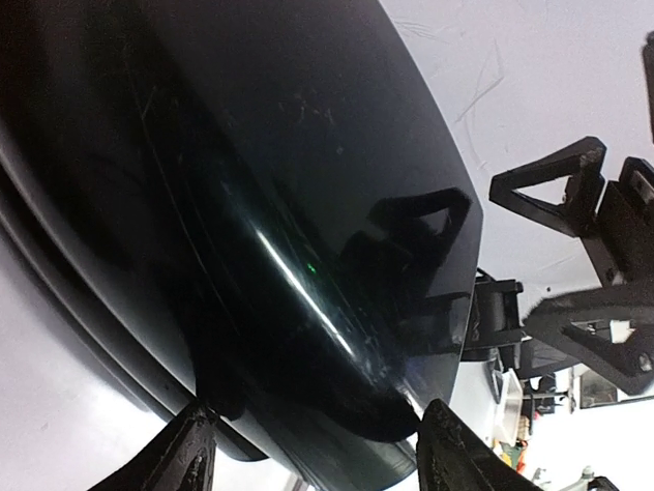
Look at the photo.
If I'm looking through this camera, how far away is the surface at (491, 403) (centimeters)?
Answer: 70.6 cm.
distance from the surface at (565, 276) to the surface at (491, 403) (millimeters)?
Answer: 370 mm.
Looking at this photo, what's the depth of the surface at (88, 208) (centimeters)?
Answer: 6.4 cm.
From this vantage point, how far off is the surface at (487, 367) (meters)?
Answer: 0.714 m.
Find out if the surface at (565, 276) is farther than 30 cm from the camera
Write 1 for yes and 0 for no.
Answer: 1
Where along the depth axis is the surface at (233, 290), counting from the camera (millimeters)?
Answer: 70 mm.
